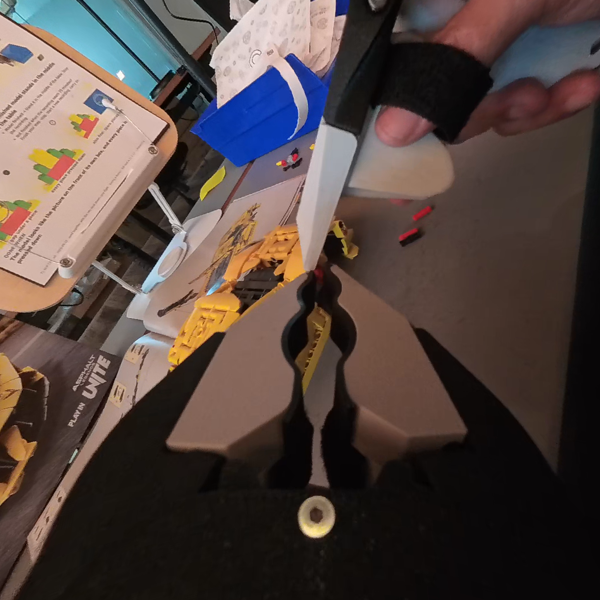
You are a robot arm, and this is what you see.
What's nearer the camera in this picture, pixel (x=465, y=435) or pixel (x=324, y=184)?
Answer: For pixel (x=465, y=435) versus pixel (x=324, y=184), closer to the camera is pixel (x=465, y=435).
Figure out whether pixel (x=561, y=81) or pixel (x=506, y=446) is nearer the camera.
Answer: Of the two, pixel (x=506, y=446) and pixel (x=561, y=81), the one nearest the camera is pixel (x=506, y=446).
Pixel (x=465, y=435) to pixel (x=431, y=236), how far? Answer in millimeters.
Answer: The 3D distance between pixel (x=465, y=435) and pixel (x=431, y=236) comes to 194 millimetres.
